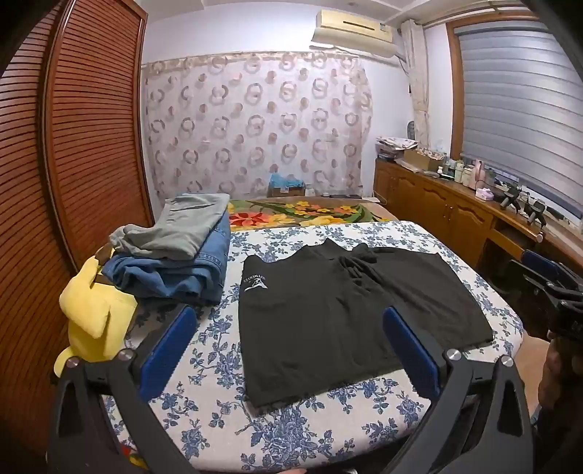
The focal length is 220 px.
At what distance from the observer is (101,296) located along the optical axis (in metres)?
0.404

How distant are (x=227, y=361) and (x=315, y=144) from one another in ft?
7.033

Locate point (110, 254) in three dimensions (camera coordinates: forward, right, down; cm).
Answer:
(50.4, -53.1, 3.5)

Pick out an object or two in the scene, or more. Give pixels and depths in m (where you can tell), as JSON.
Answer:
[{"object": "cluttered wooden cabinet", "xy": [455, 208], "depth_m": 1.231}, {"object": "wooden wardrobe", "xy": [73, 146]}, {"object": "grey garment", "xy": [182, 226], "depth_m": 0.302}, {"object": "yellow plush", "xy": [94, 310]}, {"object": "blue-flowered bed sheet", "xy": [226, 412], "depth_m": 0.179}]

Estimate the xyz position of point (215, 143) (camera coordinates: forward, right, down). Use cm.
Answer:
(188.6, -70.4, -93.9)

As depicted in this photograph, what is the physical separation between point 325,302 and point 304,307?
3.3 cm

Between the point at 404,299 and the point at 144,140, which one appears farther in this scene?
the point at 144,140

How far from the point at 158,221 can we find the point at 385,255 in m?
0.456

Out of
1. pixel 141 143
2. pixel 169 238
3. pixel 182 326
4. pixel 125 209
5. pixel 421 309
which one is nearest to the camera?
pixel 182 326

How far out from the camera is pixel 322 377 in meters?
0.218

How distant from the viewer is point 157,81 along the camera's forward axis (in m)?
1.436

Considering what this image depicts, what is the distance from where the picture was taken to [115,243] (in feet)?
0.861

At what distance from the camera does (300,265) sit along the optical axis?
1.311ft

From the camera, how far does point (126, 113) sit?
0.790 m

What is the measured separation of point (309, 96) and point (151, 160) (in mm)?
1672

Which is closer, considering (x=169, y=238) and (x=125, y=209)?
(x=169, y=238)

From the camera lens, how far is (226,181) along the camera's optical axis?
82.12 inches

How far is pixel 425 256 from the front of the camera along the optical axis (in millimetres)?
427
